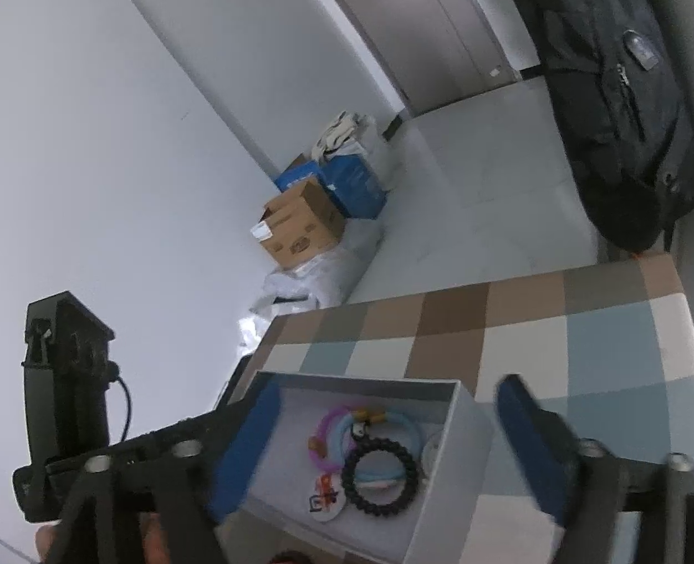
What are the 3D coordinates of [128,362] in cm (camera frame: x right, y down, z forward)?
(-68.6, 24.2, 88.3)

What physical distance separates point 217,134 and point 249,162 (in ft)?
0.606

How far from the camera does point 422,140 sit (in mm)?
1885

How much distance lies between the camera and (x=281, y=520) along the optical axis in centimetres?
22.1

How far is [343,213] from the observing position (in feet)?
4.417

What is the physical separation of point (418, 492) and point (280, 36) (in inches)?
79.97

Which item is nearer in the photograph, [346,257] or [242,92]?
[346,257]

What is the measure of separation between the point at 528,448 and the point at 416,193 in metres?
1.443

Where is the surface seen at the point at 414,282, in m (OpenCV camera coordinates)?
(0.204, 0.000, 1.024)

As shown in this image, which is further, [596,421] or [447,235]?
[447,235]

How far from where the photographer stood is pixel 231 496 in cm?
7.0

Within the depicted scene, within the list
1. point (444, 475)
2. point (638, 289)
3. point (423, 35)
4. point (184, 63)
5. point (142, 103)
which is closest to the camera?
point (444, 475)

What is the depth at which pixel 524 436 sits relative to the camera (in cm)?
7.7

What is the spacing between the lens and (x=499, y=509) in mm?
144

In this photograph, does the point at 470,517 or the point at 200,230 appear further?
the point at 200,230

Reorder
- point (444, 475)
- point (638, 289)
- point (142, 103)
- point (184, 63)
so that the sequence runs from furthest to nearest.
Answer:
point (184, 63)
point (142, 103)
point (638, 289)
point (444, 475)

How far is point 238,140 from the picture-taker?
1.265 m

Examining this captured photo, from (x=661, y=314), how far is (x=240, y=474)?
0.240m

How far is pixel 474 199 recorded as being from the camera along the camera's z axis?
114.8 cm

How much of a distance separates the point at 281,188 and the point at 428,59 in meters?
1.498

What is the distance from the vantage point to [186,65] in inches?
43.24

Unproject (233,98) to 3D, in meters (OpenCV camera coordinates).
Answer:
(-0.518, -0.790, 1.281)

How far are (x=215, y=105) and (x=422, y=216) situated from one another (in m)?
0.976
